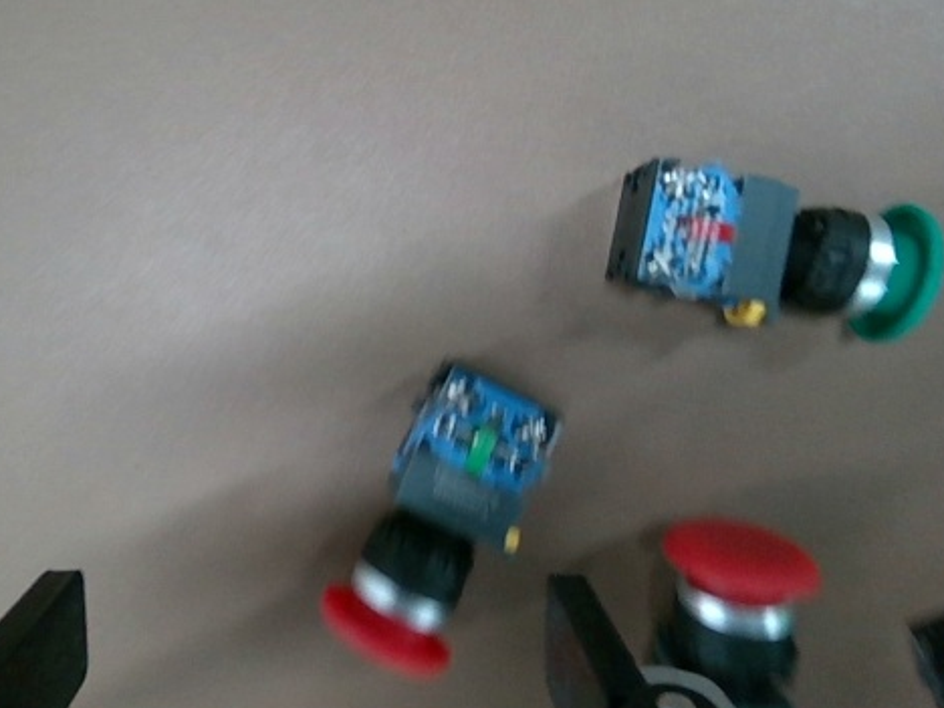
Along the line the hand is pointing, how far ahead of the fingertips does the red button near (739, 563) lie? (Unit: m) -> About 0.047m.
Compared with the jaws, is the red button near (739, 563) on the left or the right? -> Right, that's it.
